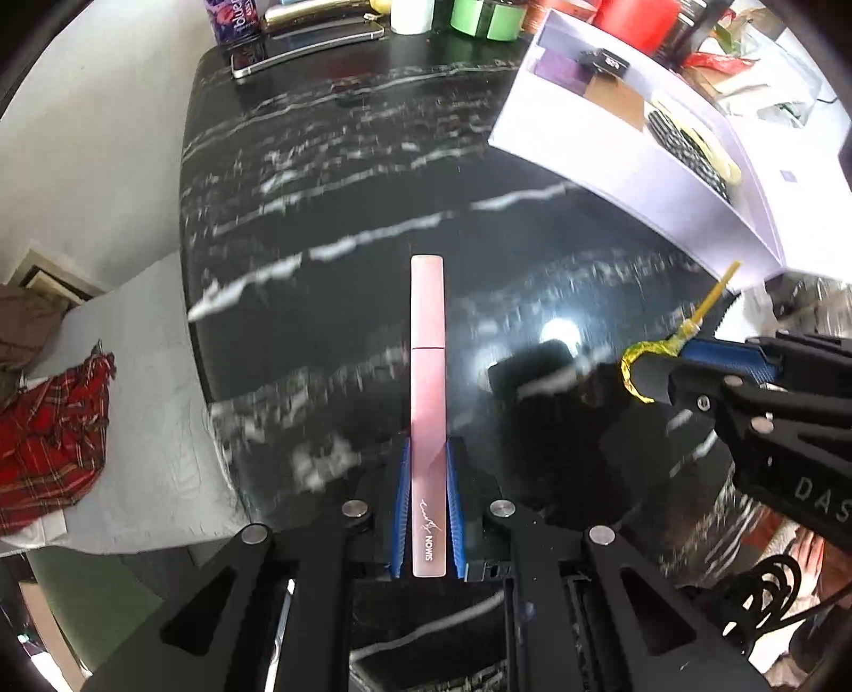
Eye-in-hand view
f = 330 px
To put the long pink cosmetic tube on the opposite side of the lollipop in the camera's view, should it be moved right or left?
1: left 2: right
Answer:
2
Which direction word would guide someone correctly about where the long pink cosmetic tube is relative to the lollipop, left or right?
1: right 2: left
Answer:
2
